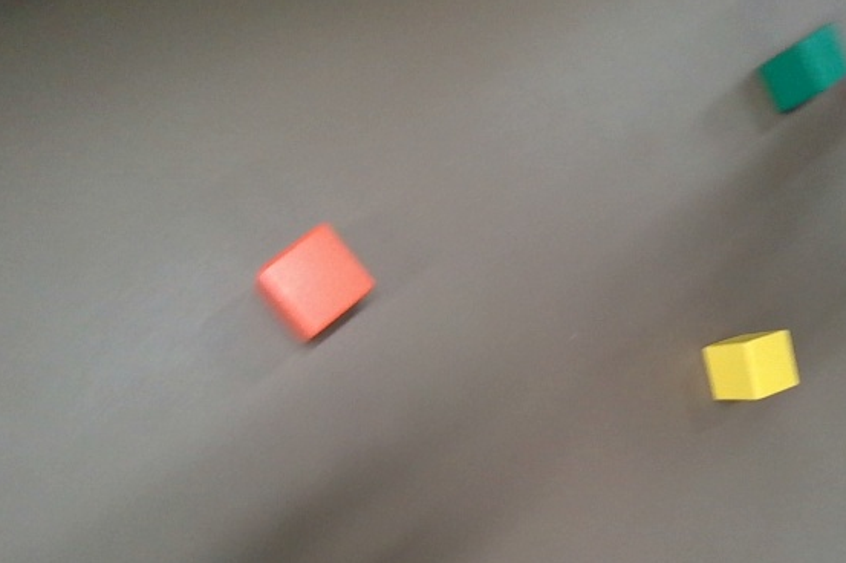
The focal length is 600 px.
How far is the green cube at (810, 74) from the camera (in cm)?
53.5
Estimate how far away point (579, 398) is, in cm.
46.6
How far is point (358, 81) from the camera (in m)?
0.41
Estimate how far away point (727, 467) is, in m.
0.52
